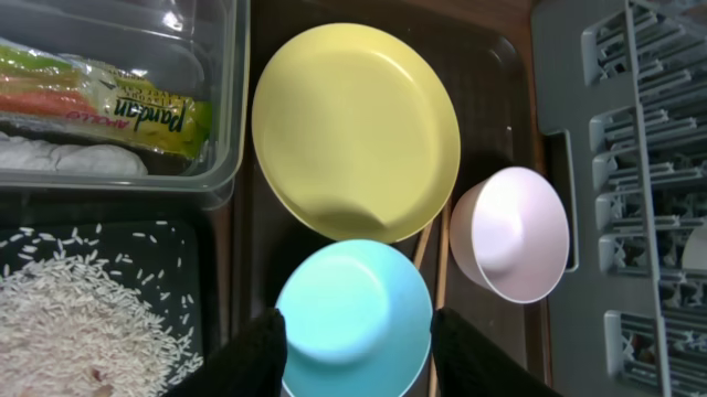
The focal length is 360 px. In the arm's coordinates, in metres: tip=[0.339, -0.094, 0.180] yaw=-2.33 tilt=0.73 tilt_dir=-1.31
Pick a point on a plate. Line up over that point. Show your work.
Plate: pixel (357, 128)
Spot straight below the gripper: (247, 278)
Offset right in the picture: about 0.086 m
Offset up in the picture: about 0.126 m
Picture right, in the arm's axes = (cos(yaw), sin(yaw)) = (cos(-2.33), sin(-2.33)) = (-0.688, -0.725)
Picture up, in the arm's axes = (-sin(yaw), cos(yaw)) = (0.725, -0.688)
Move = offset right * picture right + offset up * picture up = 0.086 * (-0.688, -0.725) + 0.126 * (0.725, -0.688) = (0.032, -0.149) m
Target = tip + move = (0.339, -0.094) + (0.032, -0.149) = (0.371, -0.243) m
Distance to move = sqrt(0.032^2 + (-0.149)^2) = 0.152 m
Lined up before moving (within 0.02 m)? 0.152 >= 0.02, so no
